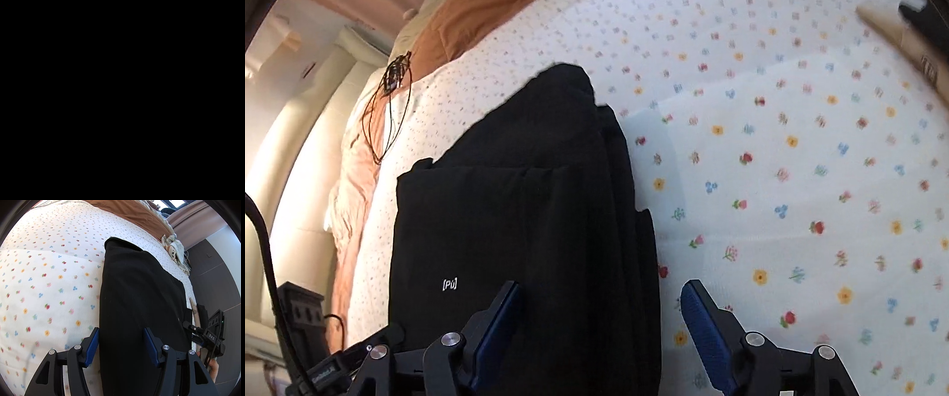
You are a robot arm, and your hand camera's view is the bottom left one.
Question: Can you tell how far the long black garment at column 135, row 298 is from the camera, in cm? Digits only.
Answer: 12.8

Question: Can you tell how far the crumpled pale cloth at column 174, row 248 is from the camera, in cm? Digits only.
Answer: 48.8

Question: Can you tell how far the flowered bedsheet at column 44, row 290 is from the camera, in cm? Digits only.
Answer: 10.6

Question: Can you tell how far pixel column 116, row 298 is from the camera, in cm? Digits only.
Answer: 11.7

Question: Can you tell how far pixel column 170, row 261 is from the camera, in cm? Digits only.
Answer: 48.1

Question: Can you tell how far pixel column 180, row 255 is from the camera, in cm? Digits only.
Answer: 56.4

